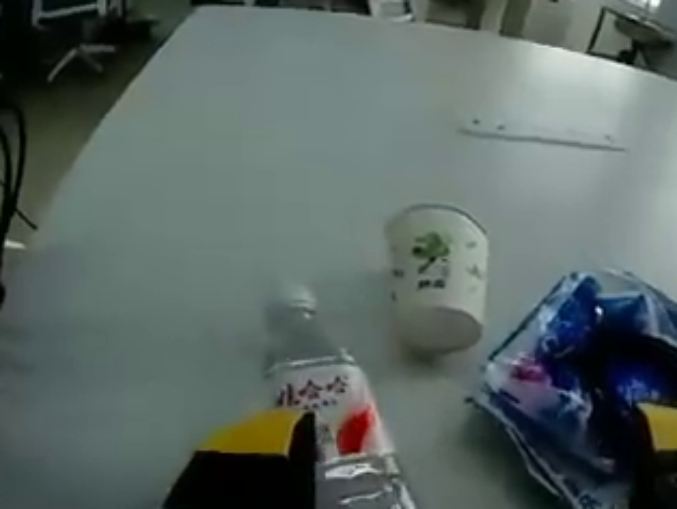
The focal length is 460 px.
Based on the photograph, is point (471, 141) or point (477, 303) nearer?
point (477, 303)

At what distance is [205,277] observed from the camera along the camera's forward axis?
316mm

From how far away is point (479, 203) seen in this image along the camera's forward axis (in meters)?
0.41

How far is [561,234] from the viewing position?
38.8 centimetres

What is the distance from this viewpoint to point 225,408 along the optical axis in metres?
0.24

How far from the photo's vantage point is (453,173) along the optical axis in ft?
1.48

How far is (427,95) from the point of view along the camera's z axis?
60.6 cm

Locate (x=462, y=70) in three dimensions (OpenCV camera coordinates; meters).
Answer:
(0.206, -0.325, 0.731)

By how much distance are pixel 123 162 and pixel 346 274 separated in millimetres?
258

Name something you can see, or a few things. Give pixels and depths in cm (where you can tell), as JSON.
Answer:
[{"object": "upright paper cup", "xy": [436, 272], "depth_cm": 25.7}, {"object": "white table", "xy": [287, 136], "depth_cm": 47.4}, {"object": "blue packet", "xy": [593, 369], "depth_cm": 23.8}, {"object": "clear water bottle", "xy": [337, 458]}, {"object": "long white strip", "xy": [542, 136], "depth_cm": 54.8}]

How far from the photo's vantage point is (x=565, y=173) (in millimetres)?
482

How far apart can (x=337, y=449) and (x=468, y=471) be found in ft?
0.30

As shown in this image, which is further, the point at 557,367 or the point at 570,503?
the point at 557,367

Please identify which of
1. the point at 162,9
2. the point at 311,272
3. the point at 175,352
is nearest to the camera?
the point at 175,352

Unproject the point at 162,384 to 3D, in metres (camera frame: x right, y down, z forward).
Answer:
(-0.108, 0.076, 0.248)

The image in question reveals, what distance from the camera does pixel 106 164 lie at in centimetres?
40.7

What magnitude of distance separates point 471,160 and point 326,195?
0.586 feet

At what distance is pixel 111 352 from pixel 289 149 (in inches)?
10.78
